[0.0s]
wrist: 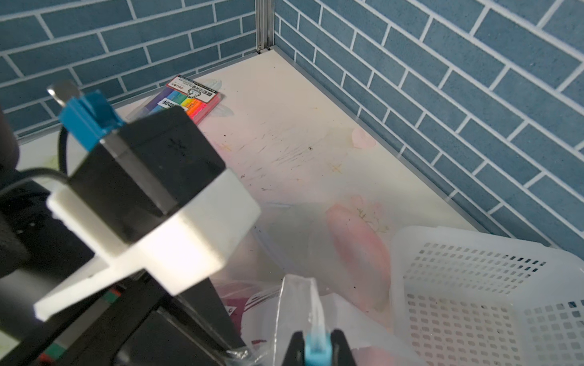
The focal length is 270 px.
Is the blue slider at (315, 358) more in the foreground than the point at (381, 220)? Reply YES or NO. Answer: YES.
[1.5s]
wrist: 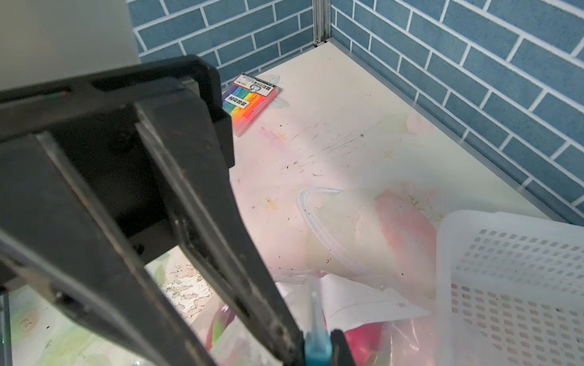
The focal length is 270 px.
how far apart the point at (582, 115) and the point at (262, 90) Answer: That's roughly 50.8 centimeters.
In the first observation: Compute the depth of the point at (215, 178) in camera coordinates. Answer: Somewhere near 9.1 centimeters.
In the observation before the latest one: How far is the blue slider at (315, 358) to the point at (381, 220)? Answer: It's about 39.1 centimeters.
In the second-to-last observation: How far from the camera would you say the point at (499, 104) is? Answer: 36.3 centimeters.
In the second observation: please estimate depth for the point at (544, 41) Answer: Maybe 31.9 centimeters.
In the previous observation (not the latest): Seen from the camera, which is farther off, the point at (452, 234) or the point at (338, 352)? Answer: The point at (452, 234) sits farther back.
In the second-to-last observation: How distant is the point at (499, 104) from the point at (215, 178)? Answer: 43.3 centimeters
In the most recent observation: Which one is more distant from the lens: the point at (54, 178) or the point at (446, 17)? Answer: Looks like the point at (446, 17).
